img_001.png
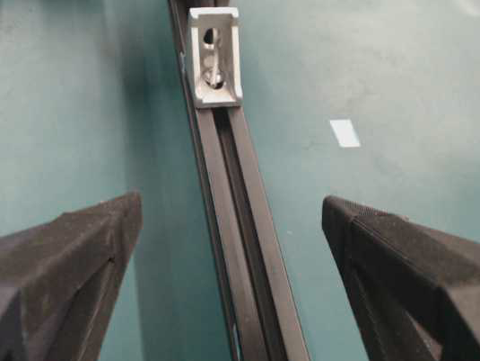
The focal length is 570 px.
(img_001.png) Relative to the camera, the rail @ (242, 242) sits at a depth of 19 cm.
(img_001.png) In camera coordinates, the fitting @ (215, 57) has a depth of 23 cm.
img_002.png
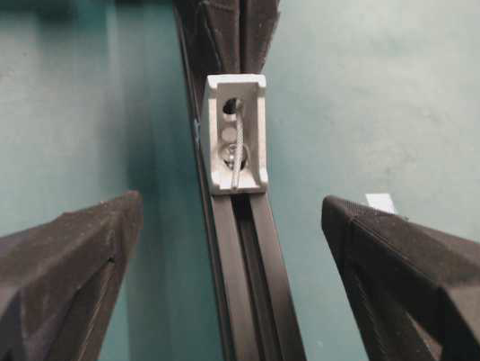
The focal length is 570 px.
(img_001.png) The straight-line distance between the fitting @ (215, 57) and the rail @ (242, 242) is 8 cm.
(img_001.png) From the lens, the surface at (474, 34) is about 35 cm away.
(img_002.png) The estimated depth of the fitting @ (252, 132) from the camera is 19 cm.
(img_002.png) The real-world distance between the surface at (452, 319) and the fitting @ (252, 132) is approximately 11 cm.
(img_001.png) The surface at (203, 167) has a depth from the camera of 21 cm.
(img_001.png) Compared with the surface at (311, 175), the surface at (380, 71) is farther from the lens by 5 cm.
